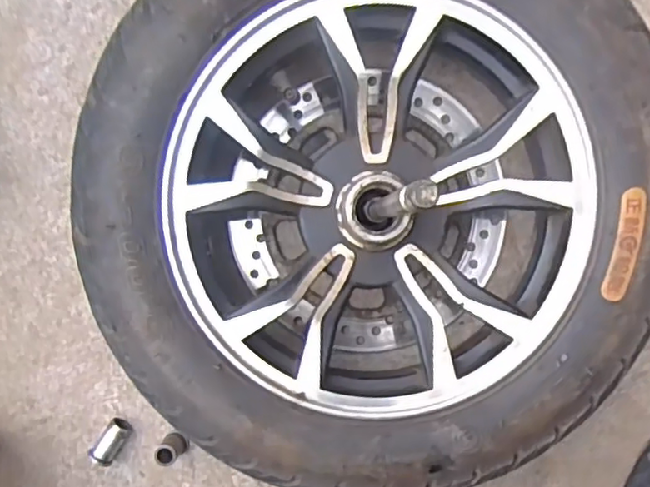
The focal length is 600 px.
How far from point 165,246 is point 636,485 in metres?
0.40

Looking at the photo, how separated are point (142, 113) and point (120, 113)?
0.045ft

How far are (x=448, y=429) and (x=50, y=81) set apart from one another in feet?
1.30

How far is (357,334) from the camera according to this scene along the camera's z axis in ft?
1.56

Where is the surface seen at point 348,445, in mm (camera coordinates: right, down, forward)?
(16, 132, 375)

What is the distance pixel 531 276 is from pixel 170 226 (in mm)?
243

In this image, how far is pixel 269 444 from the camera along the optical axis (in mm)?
375

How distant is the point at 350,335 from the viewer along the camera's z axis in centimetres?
47.5

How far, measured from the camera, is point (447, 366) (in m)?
0.39

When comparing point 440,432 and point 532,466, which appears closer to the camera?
point 440,432

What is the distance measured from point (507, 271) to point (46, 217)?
372 mm

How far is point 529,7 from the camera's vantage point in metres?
0.38

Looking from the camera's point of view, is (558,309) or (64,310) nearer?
(558,309)

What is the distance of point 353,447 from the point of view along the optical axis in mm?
375

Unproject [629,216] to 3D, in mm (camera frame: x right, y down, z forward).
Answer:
(189, -15, 379)

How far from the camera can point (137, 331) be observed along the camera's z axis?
1.233ft

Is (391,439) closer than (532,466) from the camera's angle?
Yes

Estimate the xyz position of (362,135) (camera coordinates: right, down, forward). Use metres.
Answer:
(0.025, -0.069, 0.403)

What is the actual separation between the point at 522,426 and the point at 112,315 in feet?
0.90

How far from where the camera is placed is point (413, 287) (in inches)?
15.76

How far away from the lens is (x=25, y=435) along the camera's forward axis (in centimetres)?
48.8
